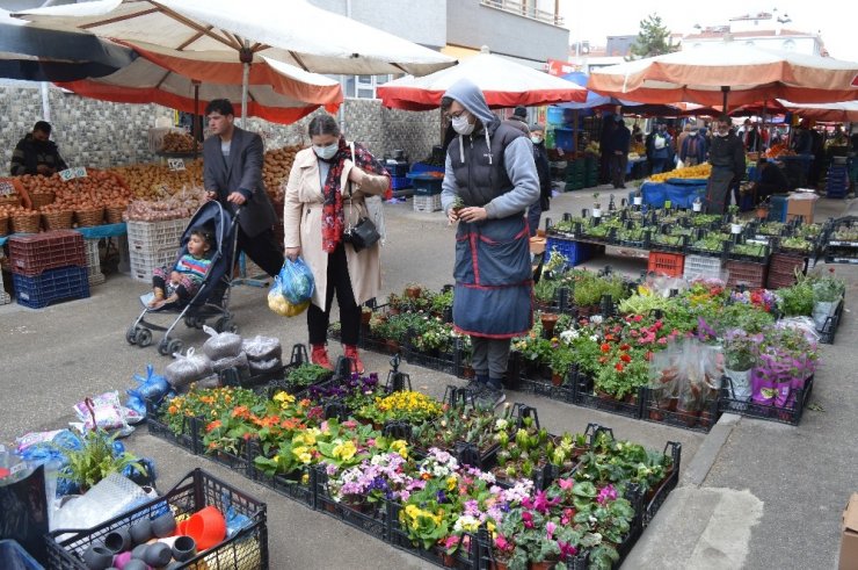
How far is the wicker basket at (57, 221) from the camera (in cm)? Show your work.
Endpoints: (42, 220), (72, 218)
Physical size: about 33.2 cm
Size in the image = sqrt((72 - 42)^2 + (220 - 218)^2) = 30 px
Focal length: about 730 px
Depth = focal length * physical size / size in the image = 730 * 33.2 / 30 = 807.9 cm
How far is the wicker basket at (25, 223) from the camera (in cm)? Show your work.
Endpoints: (9, 221), (40, 221)
Physical size: about 32.6 cm
Size in the image = 40 - 9 = 31 px
Depth = focal length * physical size / size in the image = 730 * 32.6 / 31 = 767.7 cm
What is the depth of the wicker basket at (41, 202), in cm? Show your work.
Endpoints: (29, 197), (55, 197)
Physical size: about 29.7 cm
Size in the image = 55 - 29 = 26 px
Depth = focal length * physical size / size in the image = 730 * 29.7 / 26 = 833.9 cm
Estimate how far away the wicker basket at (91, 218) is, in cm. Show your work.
Endpoints: (74, 217), (104, 215)
Physical size: about 33.3 cm
Size in the image = sqrt((104 - 74)^2 + (217 - 215)^2) = 30 px
Depth = focal length * physical size / size in the image = 730 * 33.3 / 30 = 810.3 cm
